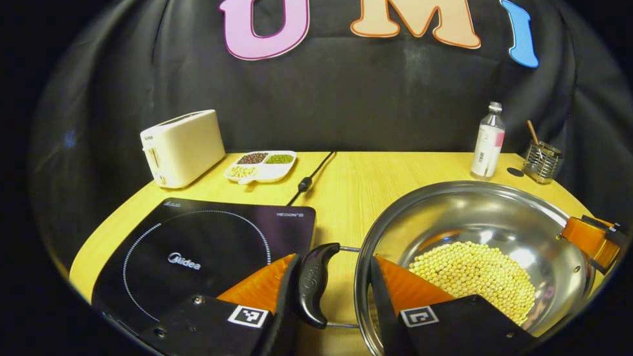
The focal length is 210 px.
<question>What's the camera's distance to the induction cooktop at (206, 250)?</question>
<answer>185 millimeters</answer>
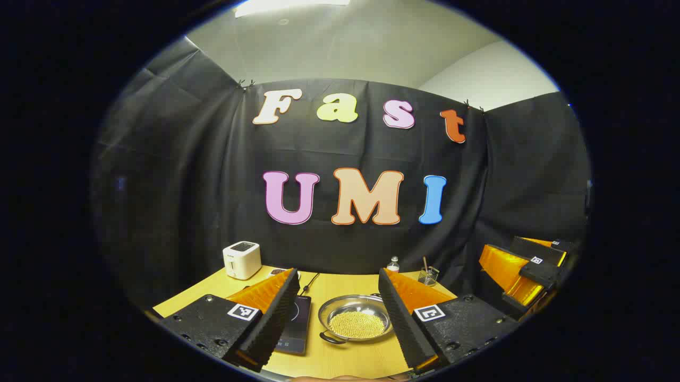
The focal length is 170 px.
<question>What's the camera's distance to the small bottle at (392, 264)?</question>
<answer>676 millimeters</answer>
